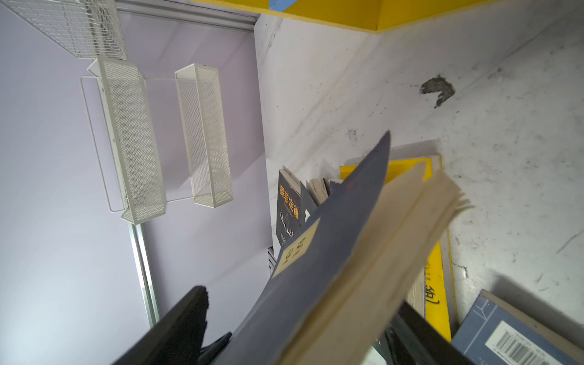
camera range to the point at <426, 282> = 0.218 m
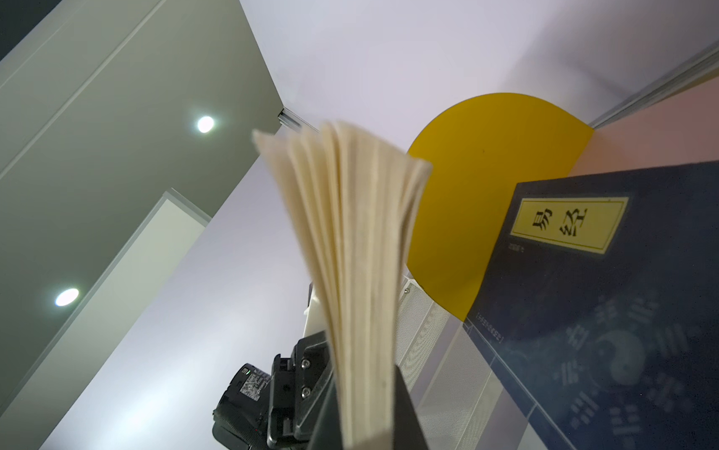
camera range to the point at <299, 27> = 0.447 m
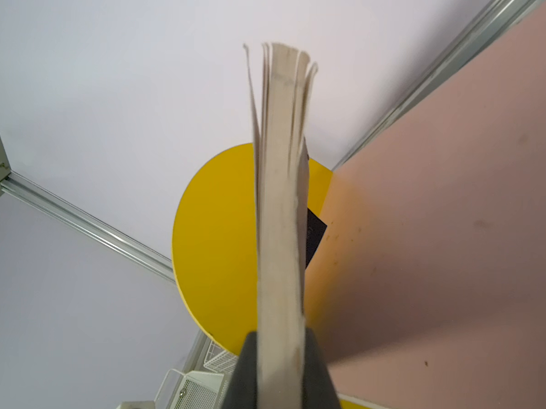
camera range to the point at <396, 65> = 0.292 m
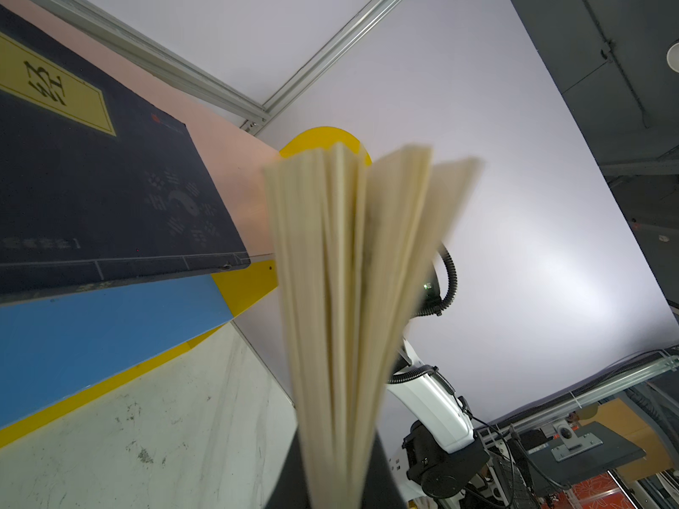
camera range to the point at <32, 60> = 0.137 m
